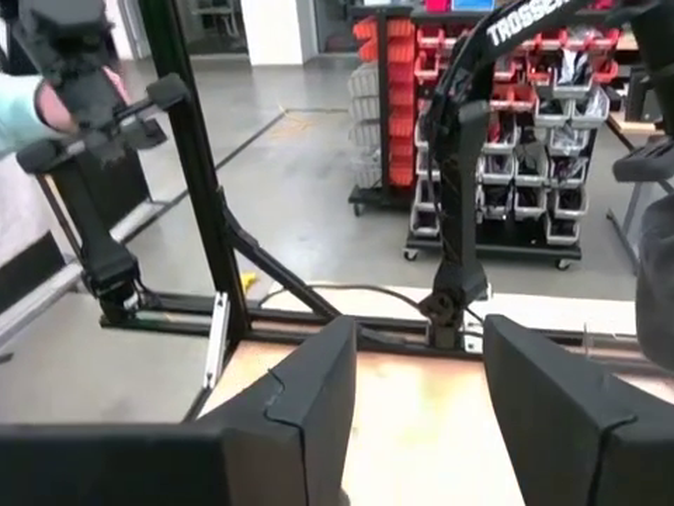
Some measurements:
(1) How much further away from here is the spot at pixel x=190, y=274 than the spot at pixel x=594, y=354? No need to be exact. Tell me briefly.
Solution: 2.0m.
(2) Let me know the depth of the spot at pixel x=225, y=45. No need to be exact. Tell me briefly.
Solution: It's 6.6m away.
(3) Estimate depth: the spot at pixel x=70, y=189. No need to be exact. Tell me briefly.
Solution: Close to 0.7m.
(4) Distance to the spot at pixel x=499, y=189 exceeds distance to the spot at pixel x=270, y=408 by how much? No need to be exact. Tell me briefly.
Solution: Approximately 2.4m.
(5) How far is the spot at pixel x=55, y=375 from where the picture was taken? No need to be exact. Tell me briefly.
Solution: It's roughly 2.1m from the lens.
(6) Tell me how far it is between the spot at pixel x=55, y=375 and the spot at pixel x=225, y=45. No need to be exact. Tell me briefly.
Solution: Straight line: 5.7m.
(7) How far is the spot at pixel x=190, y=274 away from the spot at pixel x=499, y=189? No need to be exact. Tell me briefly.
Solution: Roughly 1.8m in a straight line.
